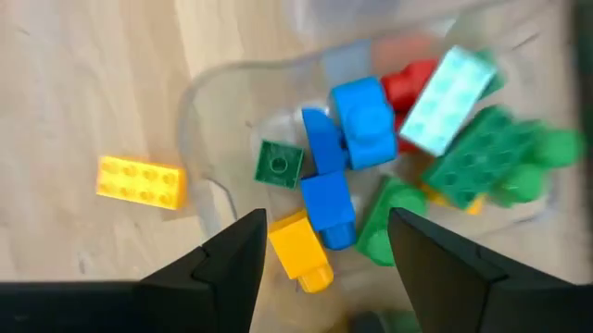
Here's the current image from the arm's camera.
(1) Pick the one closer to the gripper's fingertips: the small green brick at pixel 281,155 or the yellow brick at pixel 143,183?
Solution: the small green brick
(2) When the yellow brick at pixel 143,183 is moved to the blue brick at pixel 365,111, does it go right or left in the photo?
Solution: right
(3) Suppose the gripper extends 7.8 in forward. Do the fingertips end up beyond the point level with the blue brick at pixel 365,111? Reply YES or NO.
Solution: YES
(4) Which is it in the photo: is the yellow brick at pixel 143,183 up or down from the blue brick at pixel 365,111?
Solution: down
